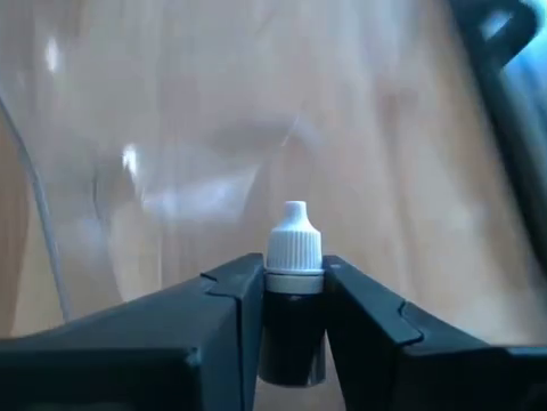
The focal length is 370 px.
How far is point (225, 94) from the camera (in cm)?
24.8
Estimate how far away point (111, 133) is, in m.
0.220
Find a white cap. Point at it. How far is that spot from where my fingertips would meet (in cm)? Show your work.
Where the fingertips would meet: pixel (297, 268), depth ≈ 10.9 cm
White cap: pixel (295, 241), depth ≈ 9.8 cm
Forward = object depth - fingertip depth = 9.8 - 10.9 = -1.1 cm
Right of the fingertips ≈ -0.1 cm
Down from the fingertips ≈ -0.9 cm
Straight-line distance = sqrt(forward^2 + right^2 + down^2) = sqrt((-1.1)^2 + (-0.1)^2 + (-0.9)^2) = 1.4 cm
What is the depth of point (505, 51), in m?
0.309
